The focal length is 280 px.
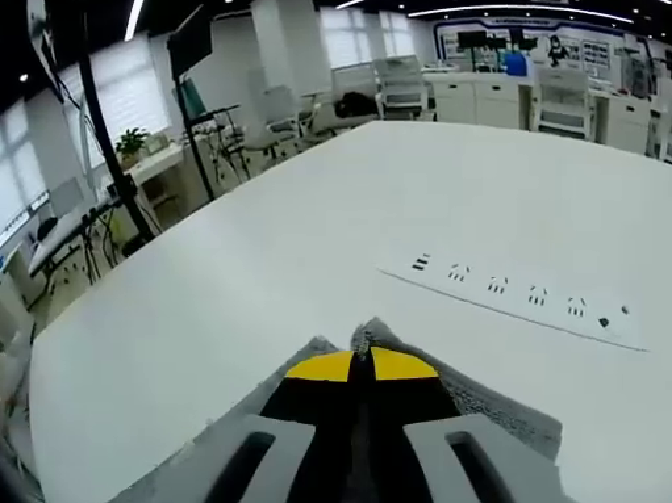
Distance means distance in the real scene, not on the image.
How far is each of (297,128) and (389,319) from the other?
302.7cm

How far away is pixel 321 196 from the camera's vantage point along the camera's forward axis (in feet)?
1.56

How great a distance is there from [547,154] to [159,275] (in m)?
0.77

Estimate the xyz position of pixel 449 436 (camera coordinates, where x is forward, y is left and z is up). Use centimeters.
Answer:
(5.5, -2.7, -4.8)

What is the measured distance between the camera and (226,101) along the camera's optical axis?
3843 millimetres

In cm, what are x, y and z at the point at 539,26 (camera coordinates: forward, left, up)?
(330.7, -444.7, 486.0)

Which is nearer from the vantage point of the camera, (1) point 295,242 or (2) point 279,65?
(1) point 295,242

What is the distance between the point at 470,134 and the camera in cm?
60.2

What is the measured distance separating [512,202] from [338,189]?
0.29 meters

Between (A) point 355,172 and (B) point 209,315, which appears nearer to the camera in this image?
(B) point 209,315

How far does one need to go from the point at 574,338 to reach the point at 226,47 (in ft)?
17.10

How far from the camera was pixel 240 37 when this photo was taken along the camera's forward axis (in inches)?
138.97

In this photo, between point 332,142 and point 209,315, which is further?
point 332,142

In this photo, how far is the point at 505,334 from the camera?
0.19 meters

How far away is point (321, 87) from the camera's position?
3.88m

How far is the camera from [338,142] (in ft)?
2.44

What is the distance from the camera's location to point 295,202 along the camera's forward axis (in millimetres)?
476

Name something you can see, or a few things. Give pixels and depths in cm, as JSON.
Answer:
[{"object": "white power strip", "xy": [509, 294], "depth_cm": 22.3}]
